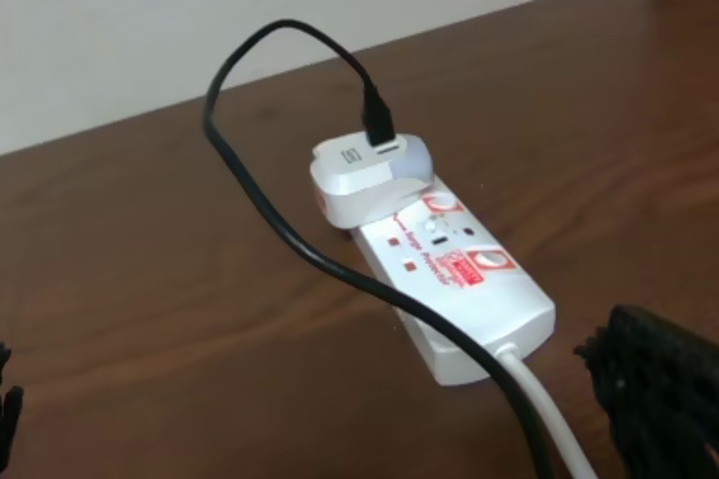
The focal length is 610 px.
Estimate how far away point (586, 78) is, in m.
0.48
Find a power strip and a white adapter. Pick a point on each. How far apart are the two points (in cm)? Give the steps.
Power strip: pixel (435, 255), depth ≈ 31.4 cm
White adapter: pixel (368, 179), depth ≈ 33.7 cm
Difference in the image plane ≈ 5.0 cm
Depth difference = 33.7 - 31.4 = 2.3 cm
Total distance = sqrt(difference in the image plane^2 + depth difference^2) = sqrt(5.0^2 + 2.3^2) = 5.5 cm
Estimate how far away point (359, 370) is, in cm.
29.4
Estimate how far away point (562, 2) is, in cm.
61.6
